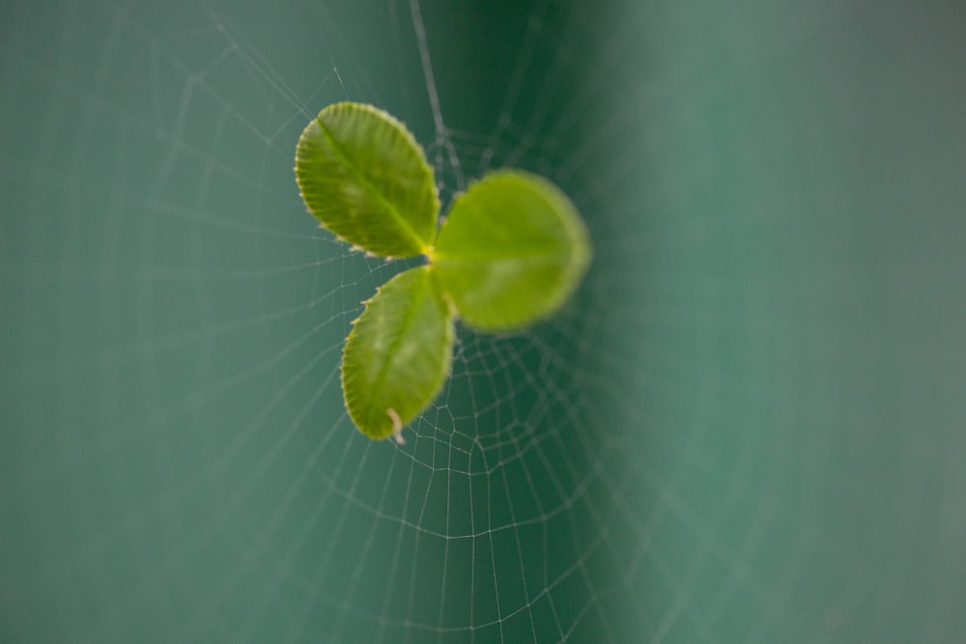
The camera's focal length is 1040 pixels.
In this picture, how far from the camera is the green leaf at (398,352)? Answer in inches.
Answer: 3.4in.
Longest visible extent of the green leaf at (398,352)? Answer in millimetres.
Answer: 15mm.
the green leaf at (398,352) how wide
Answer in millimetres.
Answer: 9mm.
